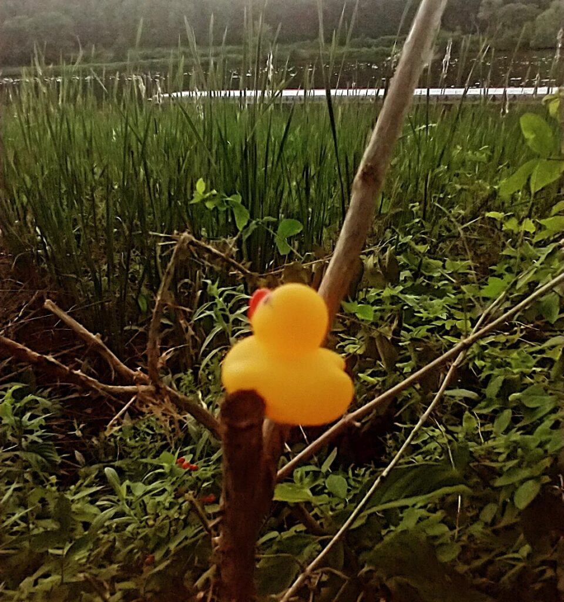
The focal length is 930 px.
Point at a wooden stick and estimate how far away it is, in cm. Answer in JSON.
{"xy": [158, 313], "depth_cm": 42.7}
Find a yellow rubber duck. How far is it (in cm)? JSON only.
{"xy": [289, 359], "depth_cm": 38.4}
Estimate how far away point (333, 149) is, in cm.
57.8
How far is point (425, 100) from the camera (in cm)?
57.5
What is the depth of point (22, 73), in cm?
57.0
